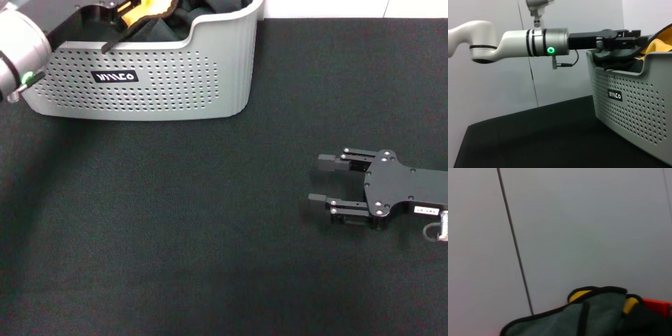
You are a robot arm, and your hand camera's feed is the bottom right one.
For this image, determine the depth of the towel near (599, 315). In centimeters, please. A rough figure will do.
Approx. 30 cm.
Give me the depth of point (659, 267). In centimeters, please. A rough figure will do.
Approx. 47 cm.
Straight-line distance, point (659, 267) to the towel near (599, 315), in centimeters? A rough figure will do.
Approx. 24 cm.
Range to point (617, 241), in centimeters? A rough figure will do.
Approx. 43 cm.
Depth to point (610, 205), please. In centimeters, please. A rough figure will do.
Approx. 43 cm.
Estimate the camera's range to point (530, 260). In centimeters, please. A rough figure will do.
Approx. 35 cm.
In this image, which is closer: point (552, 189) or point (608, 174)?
Point (552, 189).
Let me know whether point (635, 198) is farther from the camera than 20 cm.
Yes.
